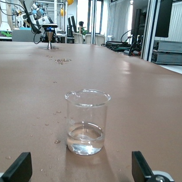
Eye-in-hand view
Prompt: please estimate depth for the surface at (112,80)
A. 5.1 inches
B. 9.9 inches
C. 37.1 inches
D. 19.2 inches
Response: D

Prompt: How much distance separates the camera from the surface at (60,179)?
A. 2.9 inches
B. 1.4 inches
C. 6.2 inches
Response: C

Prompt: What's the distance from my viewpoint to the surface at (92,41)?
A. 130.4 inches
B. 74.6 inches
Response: B

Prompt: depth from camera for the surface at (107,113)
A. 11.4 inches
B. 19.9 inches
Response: A

